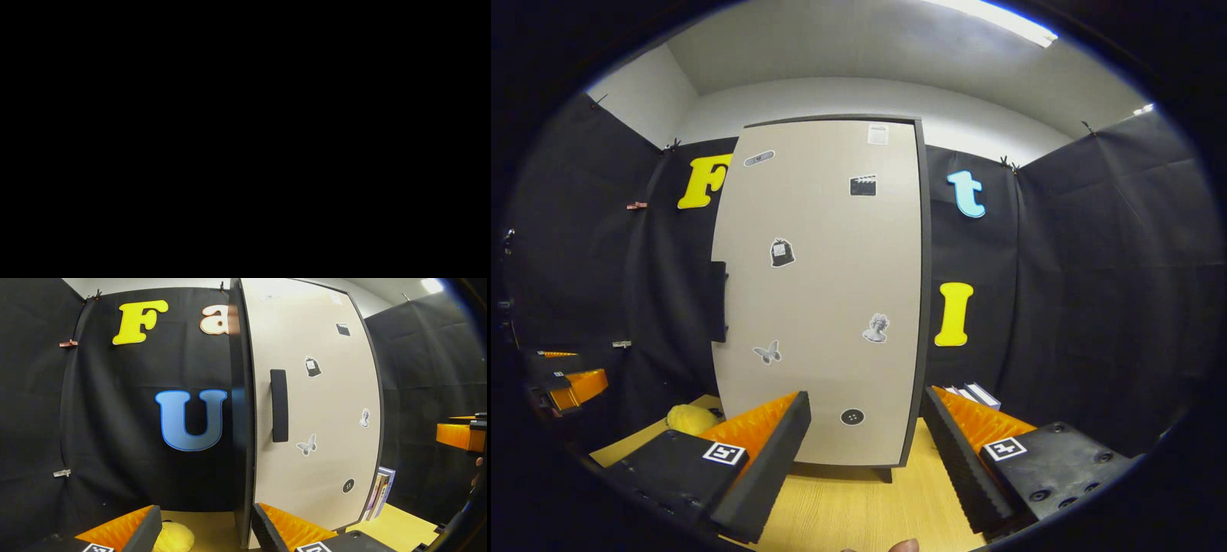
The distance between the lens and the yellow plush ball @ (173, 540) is 16.4 inches.
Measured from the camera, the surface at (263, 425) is 14.0 inches away.
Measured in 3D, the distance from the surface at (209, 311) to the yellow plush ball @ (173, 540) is 43.2 inches.
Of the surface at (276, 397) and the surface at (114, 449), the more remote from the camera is the surface at (114, 449).
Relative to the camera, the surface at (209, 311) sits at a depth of 32.6 inches.
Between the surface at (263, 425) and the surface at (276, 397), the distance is 2.5 inches.
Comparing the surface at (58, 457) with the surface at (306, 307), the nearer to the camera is the surface at (306, 307).
